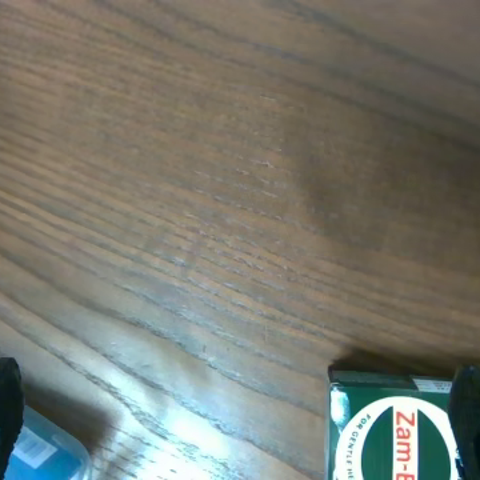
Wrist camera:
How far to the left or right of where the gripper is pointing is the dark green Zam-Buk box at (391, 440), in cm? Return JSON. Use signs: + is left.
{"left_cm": -6.5}
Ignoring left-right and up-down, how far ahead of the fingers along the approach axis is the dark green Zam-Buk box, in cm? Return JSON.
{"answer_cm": 5.7}
